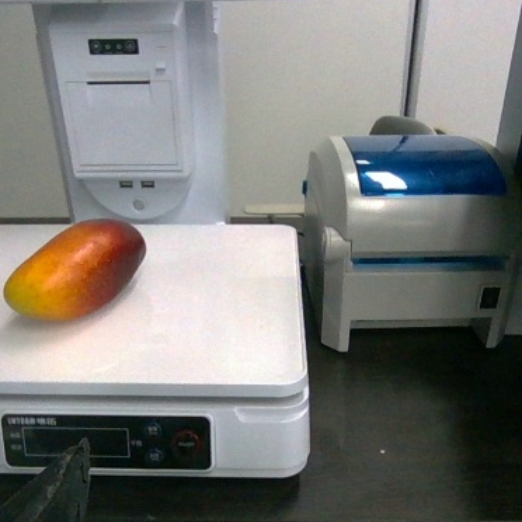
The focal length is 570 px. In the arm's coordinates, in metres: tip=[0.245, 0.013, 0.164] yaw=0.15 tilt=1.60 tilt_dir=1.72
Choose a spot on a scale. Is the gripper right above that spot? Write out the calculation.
Scale: at (56, 343)
Where the gripper would land: below the image
Error right in the image ~ -0.153 m
Error up in the image ~ 0.251 m
Image right, in the arm's axes = (cos(yaw), sin(yaw)) = (cos(0.15), sin(0.15)) = (0.989, 0.149)
Image up, in the arm's axes = (-sin(yaw), cos(yaw)) = (-0.149, 0.989)
Move = error right * image right + error up * image up = -0.153 * (0.989, 0.149) + 0.251 * (-0.149, 0.989) = (-0.189, 0.225) m
Target = tip + move = (0.245, 0.013) + (-0.189, 0.225) = (0.056, 0.238) m
Distance to move = sqrt((-0.189)**2 + 0.225**2) = 0.294 m
Lined up (within 0.02 m)? 0.294 >= 0.02, so no
